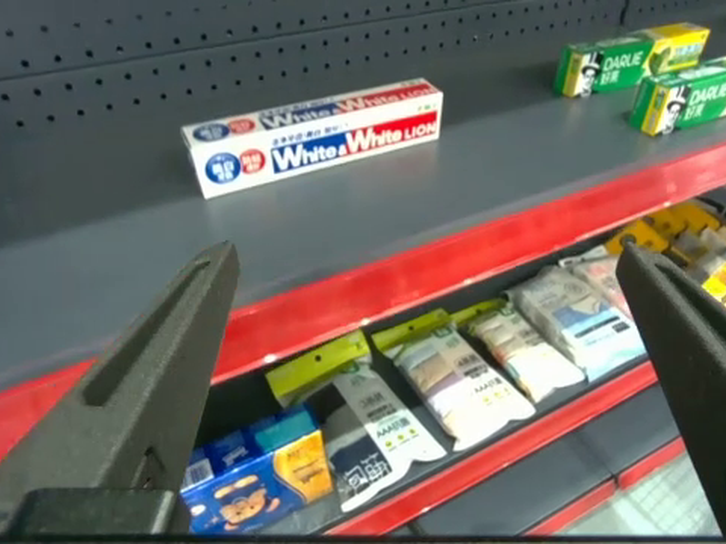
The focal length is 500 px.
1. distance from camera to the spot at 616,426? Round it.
approximately 112 cm
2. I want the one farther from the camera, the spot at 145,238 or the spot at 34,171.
the spot at 34,171
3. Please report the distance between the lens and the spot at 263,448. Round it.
approximately 55 cm
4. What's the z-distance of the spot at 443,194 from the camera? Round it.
approximately 39 cm
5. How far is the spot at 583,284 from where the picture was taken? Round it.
approximately 84 cm
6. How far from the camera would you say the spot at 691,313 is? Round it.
approximately 10 cm
